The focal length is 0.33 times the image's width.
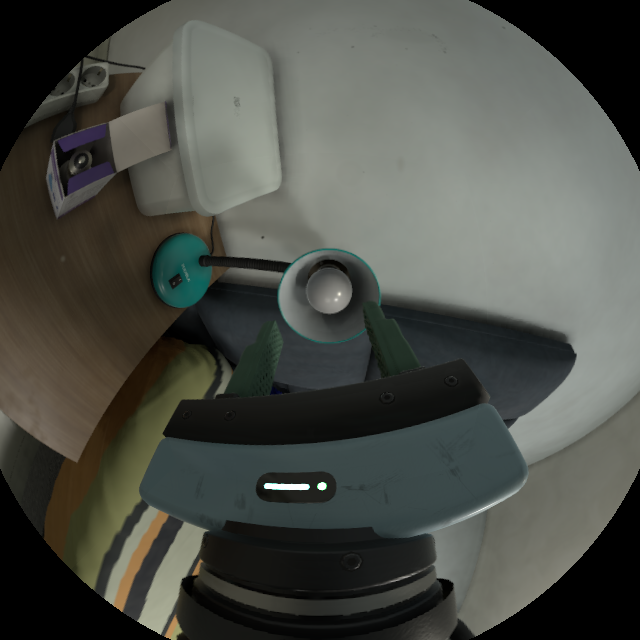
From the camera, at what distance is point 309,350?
16.15 inches

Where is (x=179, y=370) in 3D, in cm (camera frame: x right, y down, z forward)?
(-28.4, 10.2, 35.7)

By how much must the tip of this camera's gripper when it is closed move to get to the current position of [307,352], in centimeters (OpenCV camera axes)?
(-2.5, 6.2, 26.2)

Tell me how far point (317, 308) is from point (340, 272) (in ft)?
0.162

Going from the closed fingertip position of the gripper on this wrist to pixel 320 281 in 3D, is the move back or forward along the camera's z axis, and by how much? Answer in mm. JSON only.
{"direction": "forward", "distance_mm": 77}

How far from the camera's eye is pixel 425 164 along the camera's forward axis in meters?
0.215

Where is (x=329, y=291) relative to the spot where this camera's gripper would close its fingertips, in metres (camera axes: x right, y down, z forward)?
(0.010, -0.033, 0.074)

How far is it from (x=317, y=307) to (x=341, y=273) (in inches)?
1.88

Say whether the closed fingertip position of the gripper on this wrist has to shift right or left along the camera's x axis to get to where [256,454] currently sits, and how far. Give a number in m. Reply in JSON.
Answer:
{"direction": "left", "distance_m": 0.017}

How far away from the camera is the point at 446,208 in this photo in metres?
0.247

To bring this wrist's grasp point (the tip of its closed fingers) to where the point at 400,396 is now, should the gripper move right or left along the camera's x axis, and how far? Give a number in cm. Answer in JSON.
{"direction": "right", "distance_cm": 2.2}

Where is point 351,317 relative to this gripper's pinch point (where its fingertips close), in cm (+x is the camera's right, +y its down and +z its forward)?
(4.0, -0.6, 11.7)

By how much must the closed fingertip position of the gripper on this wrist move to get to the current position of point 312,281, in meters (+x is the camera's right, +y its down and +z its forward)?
(-0.009, -0.046, 0.083)

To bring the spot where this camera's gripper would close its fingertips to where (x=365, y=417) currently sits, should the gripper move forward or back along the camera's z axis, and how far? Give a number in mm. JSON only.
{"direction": "back", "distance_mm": 101}

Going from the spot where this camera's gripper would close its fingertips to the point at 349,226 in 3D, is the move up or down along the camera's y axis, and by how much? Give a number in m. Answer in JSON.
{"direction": "up", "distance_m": 0.154}

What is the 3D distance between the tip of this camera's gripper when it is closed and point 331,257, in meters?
0.137

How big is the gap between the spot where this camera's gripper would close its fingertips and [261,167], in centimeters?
23.9

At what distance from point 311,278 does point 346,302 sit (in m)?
0.049

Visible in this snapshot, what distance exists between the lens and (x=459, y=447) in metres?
0.035

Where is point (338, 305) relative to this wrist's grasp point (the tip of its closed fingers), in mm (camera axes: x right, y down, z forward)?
(20, -18, 84)
